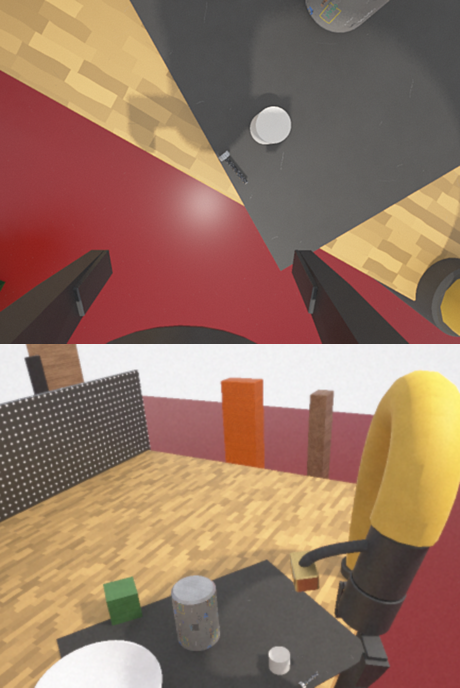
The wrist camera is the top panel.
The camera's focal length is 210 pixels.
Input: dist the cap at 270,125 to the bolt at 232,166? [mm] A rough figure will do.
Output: 54 mm
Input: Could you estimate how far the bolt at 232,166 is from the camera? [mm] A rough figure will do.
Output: 213 mm
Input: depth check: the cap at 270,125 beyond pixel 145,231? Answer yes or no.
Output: no
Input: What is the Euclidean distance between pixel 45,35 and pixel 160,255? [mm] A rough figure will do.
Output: 1024 mm
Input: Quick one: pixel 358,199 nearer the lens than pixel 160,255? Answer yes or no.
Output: yes
